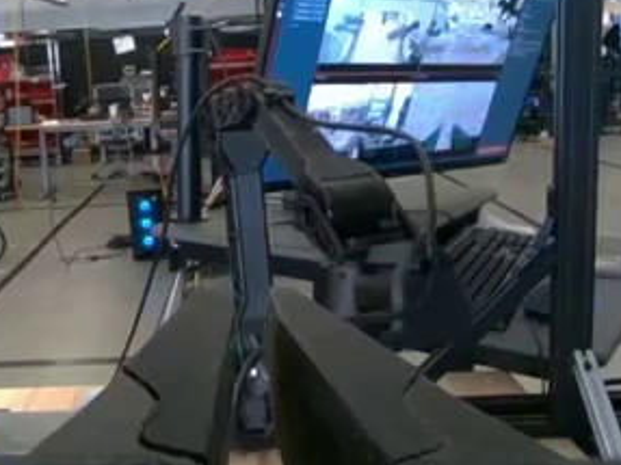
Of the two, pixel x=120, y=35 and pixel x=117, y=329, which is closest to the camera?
pixel x=117, y=329
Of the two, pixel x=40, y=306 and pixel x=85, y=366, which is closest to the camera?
pixel x=85, y=366
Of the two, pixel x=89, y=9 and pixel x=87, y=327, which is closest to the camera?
pixel x=87, y=327
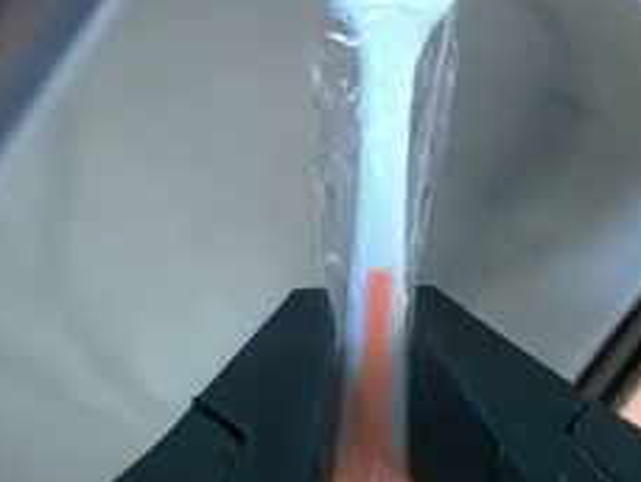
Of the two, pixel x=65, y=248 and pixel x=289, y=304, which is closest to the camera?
pixel x=289, y=304
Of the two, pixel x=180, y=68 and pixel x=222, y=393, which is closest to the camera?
pixel x=222, y=393
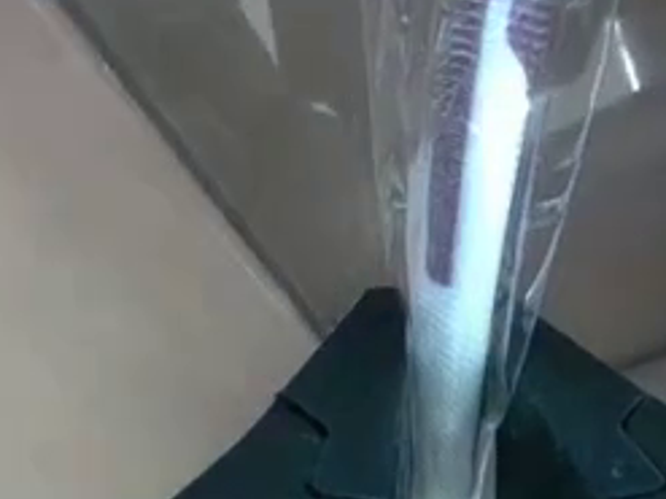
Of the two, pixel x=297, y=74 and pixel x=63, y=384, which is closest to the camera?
pixel x=297, y=74
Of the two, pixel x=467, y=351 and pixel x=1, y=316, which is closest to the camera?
pixel x=467, y=351
